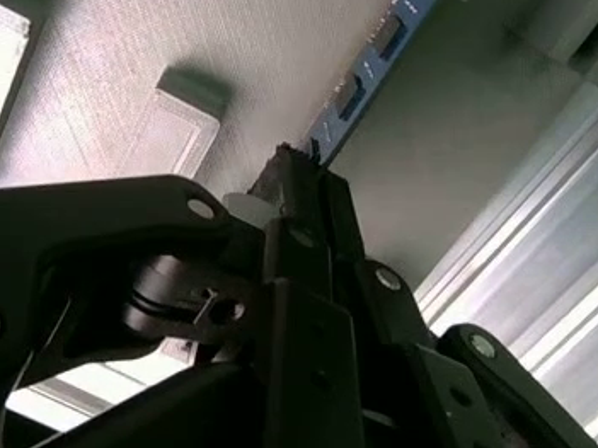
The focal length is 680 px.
Of pixel (500, 315) and pixel (273, 188), the more remote from the camera is pixel (500, 315).
Pixel (454, 309) sits 0.20 m from the camera.
The photo places pixel (409, 82) at a depth of 0.17 m.
The camera is separated from pixel (559, 350) by 0.21 m.
The distance separating pixel (559, 350) and pixel (409, 82) is roughly 0.10 m.
Pixel (273, 188) and pixel (454, 309) are 0.08 m apart.
